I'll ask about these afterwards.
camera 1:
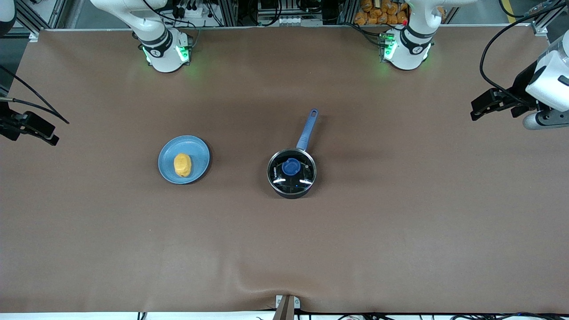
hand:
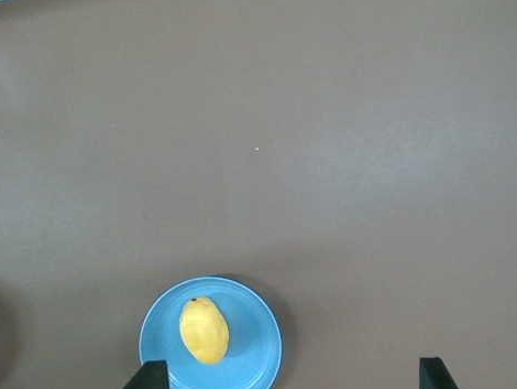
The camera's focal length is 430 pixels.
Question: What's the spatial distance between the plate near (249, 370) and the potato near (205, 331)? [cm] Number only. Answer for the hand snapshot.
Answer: 10

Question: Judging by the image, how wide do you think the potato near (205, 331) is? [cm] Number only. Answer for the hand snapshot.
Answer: 6

